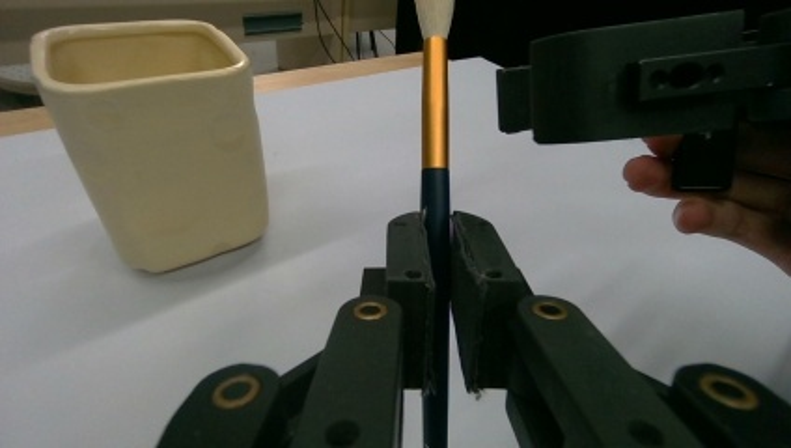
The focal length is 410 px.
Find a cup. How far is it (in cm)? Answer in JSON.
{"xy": [144, 83], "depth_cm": 16.0}
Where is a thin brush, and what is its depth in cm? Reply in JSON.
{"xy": [435, 210], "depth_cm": 9.1}
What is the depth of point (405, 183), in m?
0.32
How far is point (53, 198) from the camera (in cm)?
26.3
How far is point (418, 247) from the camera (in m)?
0.08
